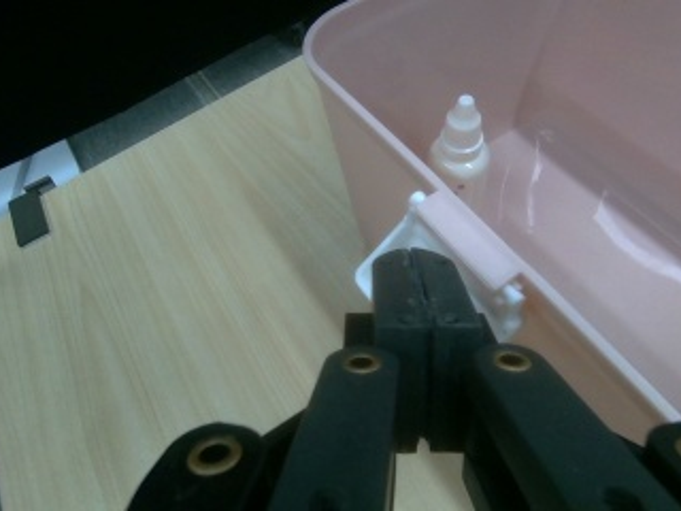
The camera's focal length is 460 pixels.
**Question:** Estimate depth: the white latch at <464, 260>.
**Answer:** 11.4 cm

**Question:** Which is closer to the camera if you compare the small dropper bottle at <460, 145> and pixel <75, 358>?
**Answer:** the small dropper bottle at <460, 145>

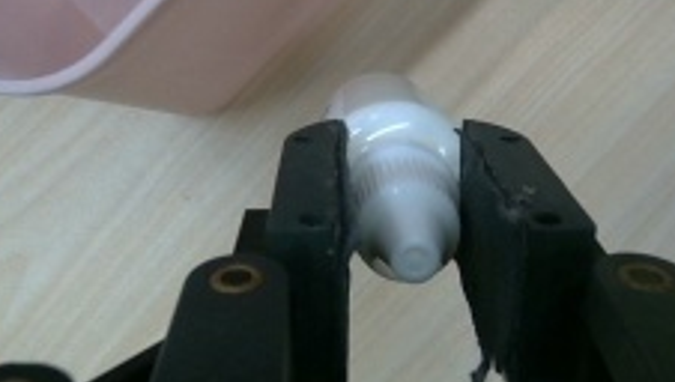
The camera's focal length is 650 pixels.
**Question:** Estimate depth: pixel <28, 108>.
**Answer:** 25.4 cm

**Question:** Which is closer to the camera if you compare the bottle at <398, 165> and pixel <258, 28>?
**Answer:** the bottle at <398, 165>

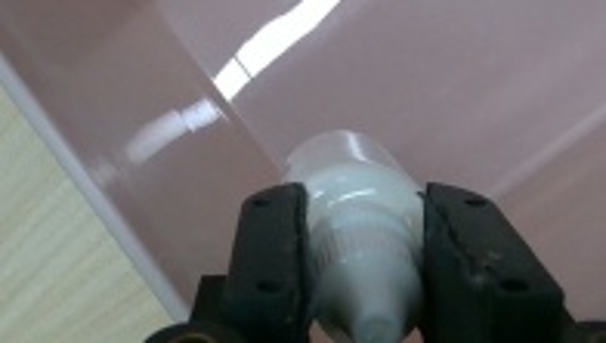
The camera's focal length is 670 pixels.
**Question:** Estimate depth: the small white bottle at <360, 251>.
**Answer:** 9.2 cm

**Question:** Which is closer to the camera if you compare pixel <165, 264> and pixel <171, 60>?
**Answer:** pixel <165, 264>

